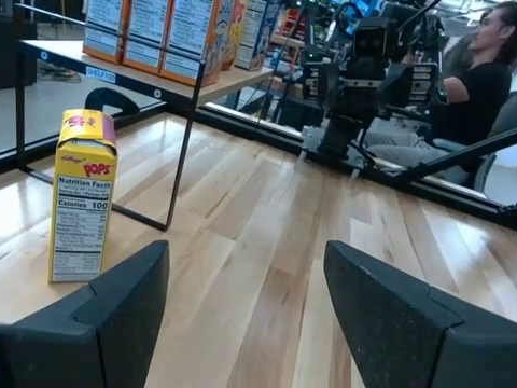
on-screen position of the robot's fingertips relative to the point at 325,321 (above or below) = above
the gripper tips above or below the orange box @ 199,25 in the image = below
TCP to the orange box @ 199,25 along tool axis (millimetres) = 263
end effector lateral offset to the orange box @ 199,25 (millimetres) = 30 left
